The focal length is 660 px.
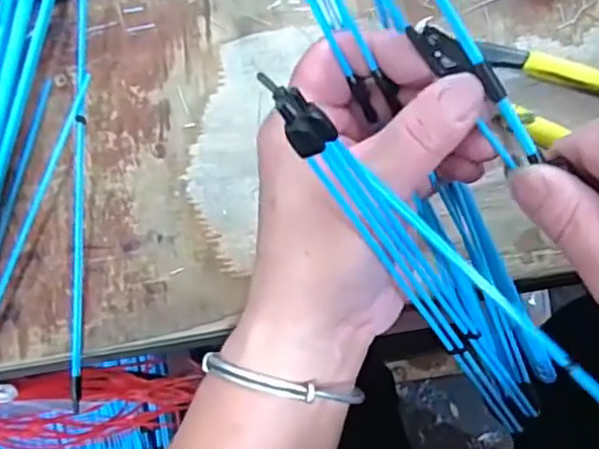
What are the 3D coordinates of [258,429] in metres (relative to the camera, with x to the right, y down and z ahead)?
(-0.014, 0.074, 0.237)

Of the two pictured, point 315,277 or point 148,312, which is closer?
point 315,277

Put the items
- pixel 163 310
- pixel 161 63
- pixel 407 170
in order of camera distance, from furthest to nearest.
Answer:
pixel 161 63 → pixel 163 310 → pixel 407 170

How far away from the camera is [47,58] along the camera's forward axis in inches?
15.06

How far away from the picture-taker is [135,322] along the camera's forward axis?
0.34m

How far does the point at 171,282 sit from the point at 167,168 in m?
0.06

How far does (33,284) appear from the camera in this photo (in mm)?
353

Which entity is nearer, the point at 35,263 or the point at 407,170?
the point at 407,170

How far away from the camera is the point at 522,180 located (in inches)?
8.59

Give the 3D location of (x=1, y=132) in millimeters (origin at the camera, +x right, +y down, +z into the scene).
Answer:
(-147, -44, 352)

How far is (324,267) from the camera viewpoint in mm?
220

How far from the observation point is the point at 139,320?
339 millimetres

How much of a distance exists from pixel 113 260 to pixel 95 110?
8.4 centimetres

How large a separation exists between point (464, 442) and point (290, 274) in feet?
3.00

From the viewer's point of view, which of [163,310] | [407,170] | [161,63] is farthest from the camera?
[161,63]

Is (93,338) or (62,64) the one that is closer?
(93,338)

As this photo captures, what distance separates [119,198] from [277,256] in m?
0.16

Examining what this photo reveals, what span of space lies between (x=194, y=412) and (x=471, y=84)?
16.1 centimetres

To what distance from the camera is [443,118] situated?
0.22 metres

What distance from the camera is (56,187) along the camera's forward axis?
36.4cm

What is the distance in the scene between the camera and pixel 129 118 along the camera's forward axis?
372 mm

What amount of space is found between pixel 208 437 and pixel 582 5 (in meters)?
0.29

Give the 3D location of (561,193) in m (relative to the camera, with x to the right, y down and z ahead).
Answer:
(0.086, -0.010, 0.209)
